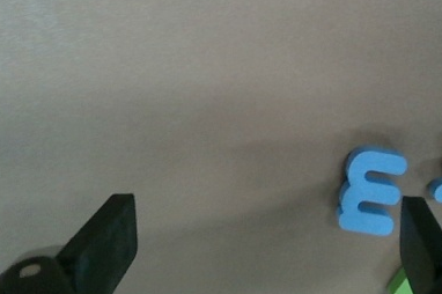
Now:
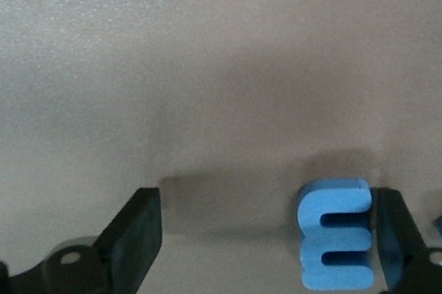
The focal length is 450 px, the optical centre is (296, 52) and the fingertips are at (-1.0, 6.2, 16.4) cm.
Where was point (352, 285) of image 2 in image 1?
[375, 230]
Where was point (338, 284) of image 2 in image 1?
[365, 228]
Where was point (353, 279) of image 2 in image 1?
[377, 226]
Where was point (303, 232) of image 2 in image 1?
[350, 182]
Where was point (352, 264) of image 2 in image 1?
[379, 214]
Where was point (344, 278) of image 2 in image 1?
[370, 224]
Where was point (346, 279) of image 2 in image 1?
[372, 225]
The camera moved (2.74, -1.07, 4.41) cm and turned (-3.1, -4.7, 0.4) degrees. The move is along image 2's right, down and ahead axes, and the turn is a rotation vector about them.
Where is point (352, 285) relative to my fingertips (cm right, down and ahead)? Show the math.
Match in image 1: (375, 230)
Lens distortion: small
Without the rotation = (375, 230) rotated by (3.1, 4.7, -0.4) degrees = (413, 205)
Shift in y = 205 - 285 = -80 px
Pixels from centre = 205 - 52 = 153 px
Depth = (focal length · move down - pixels from centre · move ahead) / shift = (450 · (-1.07) - 153 · 4.41) / (-80) = (-481.5 - 674.73) / (-80) = -1156.23 / (-80) = 14.5 cm
Right of the camera = (x - centre x) · depth / focal length = (352 - 296) · 14.5 / 450 = 1.8 cm
Down from the camera = (y - centre y) · depth / focal length = (285 - 52) · 14.5 / 450 = 7.5 cm
Offset = (right, down, depth) - fingertips = (1.8, 7.5, 14.5) - (-1.0, 6.2, 16.4) = (2.8, 1.3, -1.9) cm
If I closed now, would that point be between the fingertips? maybe
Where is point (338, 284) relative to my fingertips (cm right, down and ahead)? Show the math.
Match in image 1: (365, 228)
Lens distortion: small
Without the rotation = (365, 228) rotated by (3.1, 4.7, -0.4) degrees = (403, 202)
Shift in y = 202 - 284 = -82 px
Pixels from centre = 202 - 52 = 150 px
Depth = (focal length · move down - pixels from centre · move ahead) / shift = (450 · (-1.07) - 150 · 4.41) / (-82) = (-481.5 - 661.5) / (-82) = -1143 / (-82) = 13.9 cm
Right of the camera = (x - centre x) · depth / focal length = (338 - 296) · 13.9 / 450 = 1.3 cm
Down from the camera = (y - centre y) · depth / focal length = (284 - 52) · 13.9 / 450 = 7.2 cm
Offset = (right, down, depth) - fingertips = (1.3, 7.2, 13.9) - (-1.0, 6.2, 16.4) = (2.3, 1.0, -2.5) cm
If I closed now, would that point be between the fingertips? maybe
